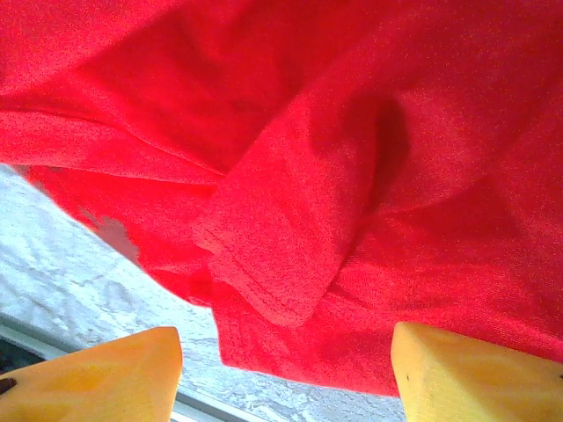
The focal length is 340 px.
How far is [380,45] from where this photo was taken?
0.416 ft

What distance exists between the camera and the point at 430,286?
149mm

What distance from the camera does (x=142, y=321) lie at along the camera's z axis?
0.882 ft

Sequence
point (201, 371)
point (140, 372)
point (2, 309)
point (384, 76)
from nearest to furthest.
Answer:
point (140, 372) < point (384, 76) < point (201, 371) < point (2, 309)

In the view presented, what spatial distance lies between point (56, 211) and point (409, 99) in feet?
0.862

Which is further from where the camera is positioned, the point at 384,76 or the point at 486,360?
the point at 384,76

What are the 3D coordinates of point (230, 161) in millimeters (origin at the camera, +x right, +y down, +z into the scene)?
(-25, -24, 163)

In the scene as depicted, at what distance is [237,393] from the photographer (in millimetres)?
254

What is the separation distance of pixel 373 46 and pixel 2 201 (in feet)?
1.058

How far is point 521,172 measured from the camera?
5.07 inches

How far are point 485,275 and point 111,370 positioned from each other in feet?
0.459

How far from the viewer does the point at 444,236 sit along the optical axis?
0.478 ft

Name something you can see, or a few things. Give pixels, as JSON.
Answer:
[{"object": "t-shirt", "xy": [281, 256]}]

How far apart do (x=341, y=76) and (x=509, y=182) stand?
3.03 inches

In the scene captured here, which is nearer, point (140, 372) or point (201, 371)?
point (140, 372)

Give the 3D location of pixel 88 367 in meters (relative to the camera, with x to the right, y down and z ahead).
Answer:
(-0.041, 0.033, 0.071)

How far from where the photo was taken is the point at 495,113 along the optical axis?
12.3cm

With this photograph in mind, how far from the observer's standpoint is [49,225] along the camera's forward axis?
0.274 m
